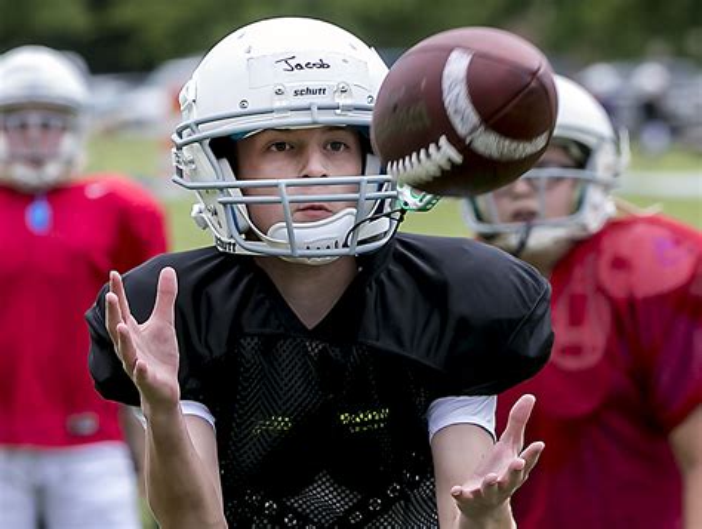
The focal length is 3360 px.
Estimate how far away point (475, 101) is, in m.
5.133
